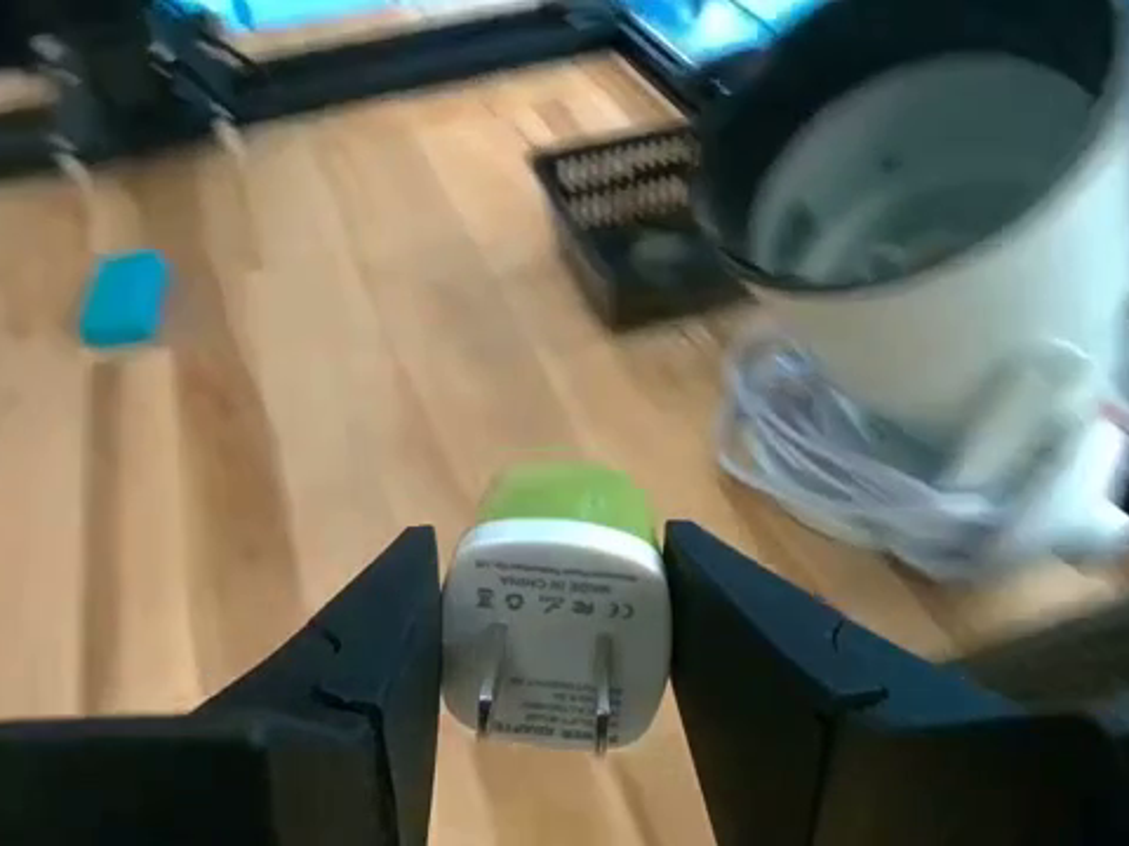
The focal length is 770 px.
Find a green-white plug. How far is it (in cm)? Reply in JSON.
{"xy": [551, 595], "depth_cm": 9.2}
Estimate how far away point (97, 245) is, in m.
0.469
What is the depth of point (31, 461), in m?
0.357
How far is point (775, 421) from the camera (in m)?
0.315
